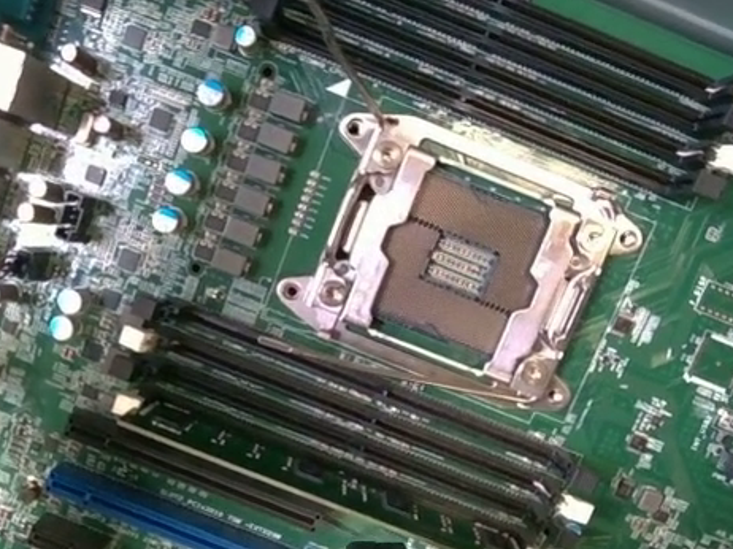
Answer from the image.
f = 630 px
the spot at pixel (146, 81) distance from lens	20.1 centimeters
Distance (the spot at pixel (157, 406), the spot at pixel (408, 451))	8.4 centimeters
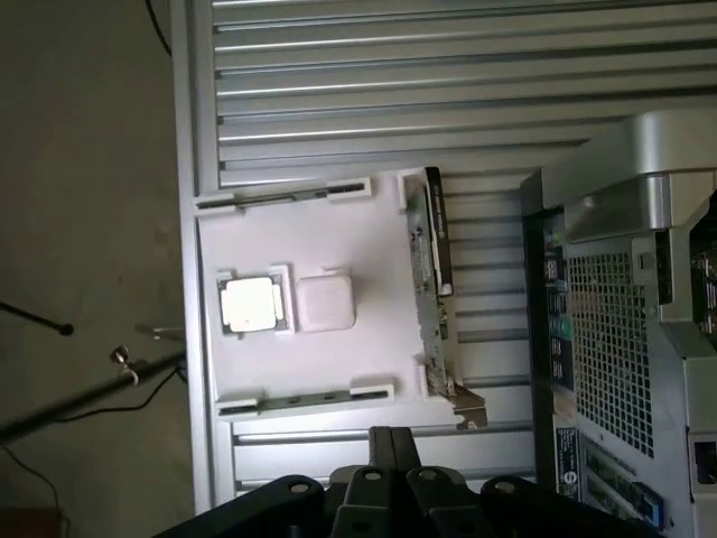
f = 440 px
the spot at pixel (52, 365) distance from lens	128.1 centimeters
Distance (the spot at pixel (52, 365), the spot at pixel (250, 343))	123.1 centimeters
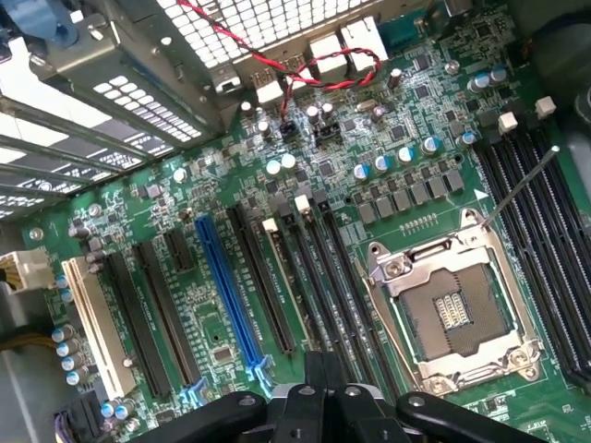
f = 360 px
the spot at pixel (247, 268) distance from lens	21.6 centimeters
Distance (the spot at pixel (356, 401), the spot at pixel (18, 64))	14.5 centimeters
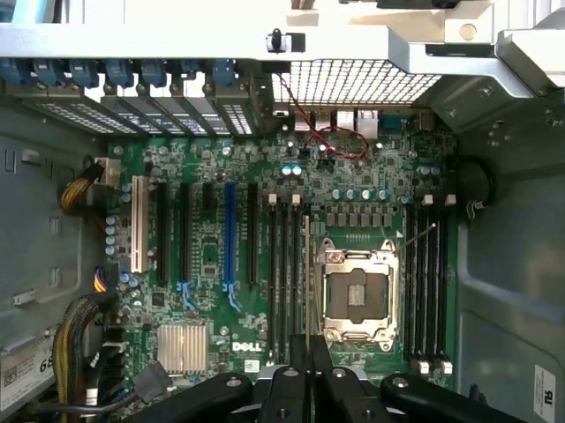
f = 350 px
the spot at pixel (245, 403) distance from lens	9.8 centimeters
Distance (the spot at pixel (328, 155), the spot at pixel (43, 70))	21.9 centimeters
